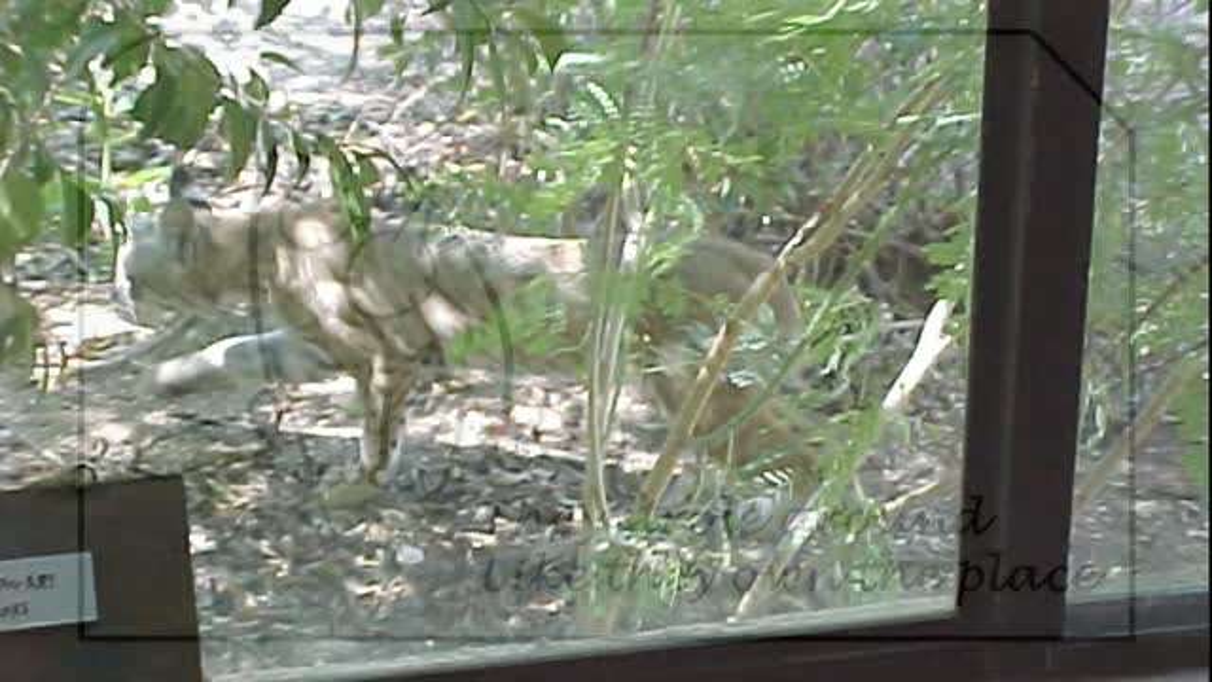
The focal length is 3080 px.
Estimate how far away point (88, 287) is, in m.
3.360
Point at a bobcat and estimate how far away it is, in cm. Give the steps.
Position in the image: (419, 305)
Opposite edges: (118, 271), (788, 334)
Size in the image = √((788 − 118)² + (334 − 271)²) = 673 px
Real size ≈ 75.1 cm
Depth = focal length × real size ÷ size in the image = 3080 × 75.1 ÷ 673 = 343.7 cm
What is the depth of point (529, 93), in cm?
340.2
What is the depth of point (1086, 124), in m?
3.458
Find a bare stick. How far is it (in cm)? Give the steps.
Position in the image: (777, 271)
Opposite edges: (637, 514), (932, 78)
Size in the image = √((932 − 637)² + (514 − 78)²) = 526 px
Real size ≈ 59.8 cm
Depth = focal length × real size ÷ size in the image = 3080 × 59.8 ÷ 526 = 350.2 cm
